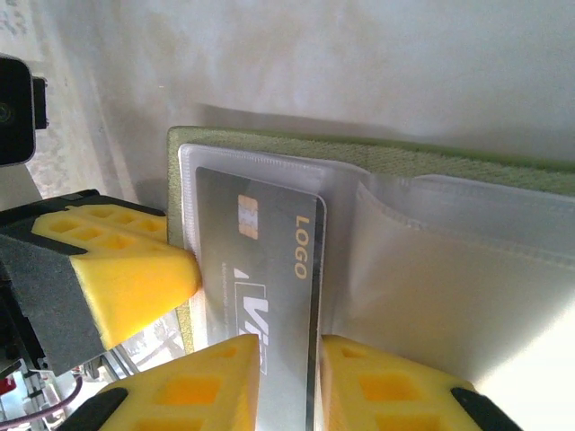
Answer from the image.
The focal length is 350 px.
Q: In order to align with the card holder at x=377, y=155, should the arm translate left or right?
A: Right.
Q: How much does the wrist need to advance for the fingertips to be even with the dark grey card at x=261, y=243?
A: 2.5 cm.
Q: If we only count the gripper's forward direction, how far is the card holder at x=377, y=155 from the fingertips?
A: 1.0 cm.
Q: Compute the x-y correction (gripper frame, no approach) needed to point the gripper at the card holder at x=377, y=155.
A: Right by 2.0 cm; up by 5.0 cm.
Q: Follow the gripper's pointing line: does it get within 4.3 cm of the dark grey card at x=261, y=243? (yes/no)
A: Yes.
